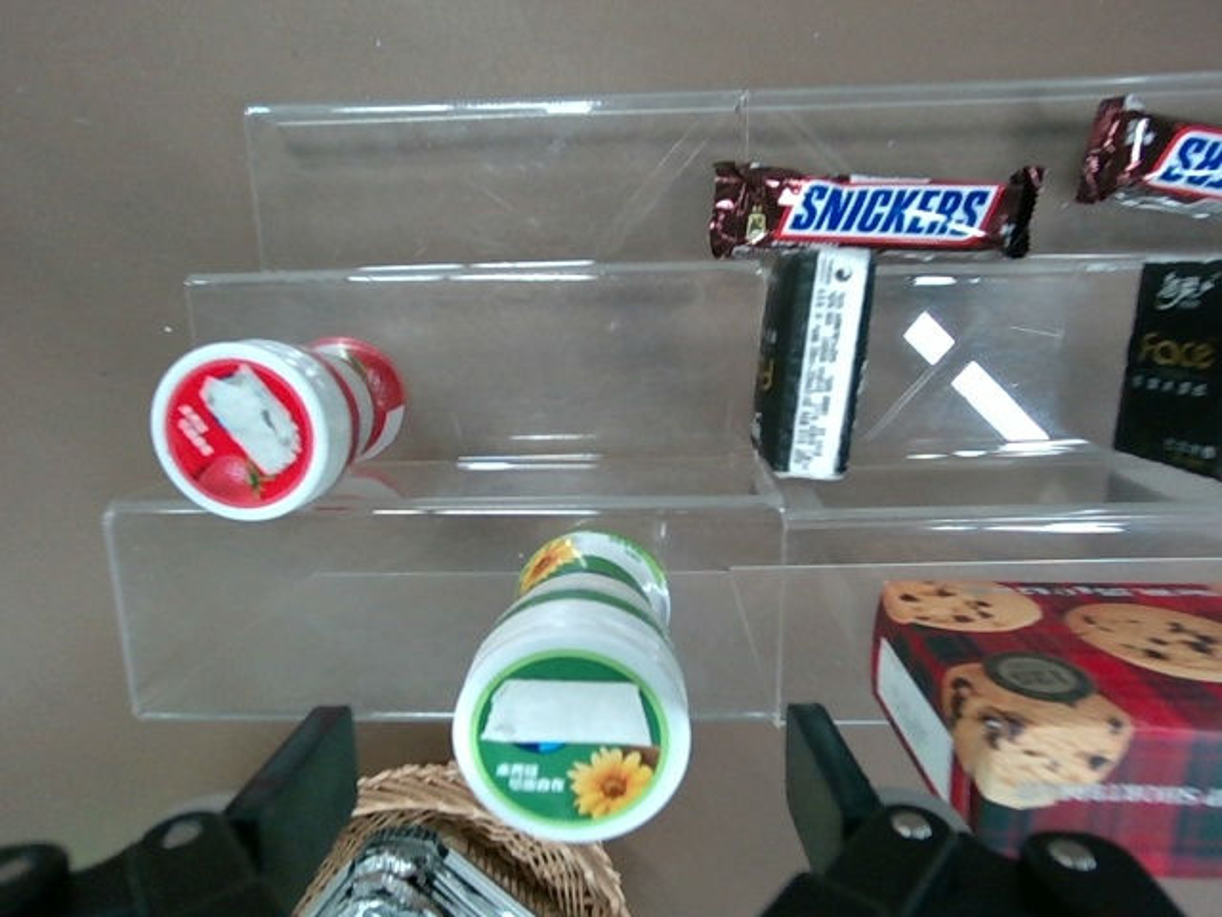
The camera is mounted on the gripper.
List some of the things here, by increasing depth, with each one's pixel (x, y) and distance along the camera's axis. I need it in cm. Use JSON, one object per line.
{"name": "red cookie box", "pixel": [1030, 707], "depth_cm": 17.0}
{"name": "white red bottle", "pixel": [245, 428], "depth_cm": 21.8}
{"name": "black box", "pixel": [816, 312], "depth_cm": 23.5}
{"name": "black box", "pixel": [1171, 396], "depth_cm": 26.2}
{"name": "brown snickers bar", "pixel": [1135, 157], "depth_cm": 31.9}
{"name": "brown snickers bar", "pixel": [757, 209], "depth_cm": 32.5}
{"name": "clear acrylic display stand", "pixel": [566, 339], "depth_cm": 37.7}
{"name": "brown wicker basket", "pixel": [552, 879], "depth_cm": 42.2}

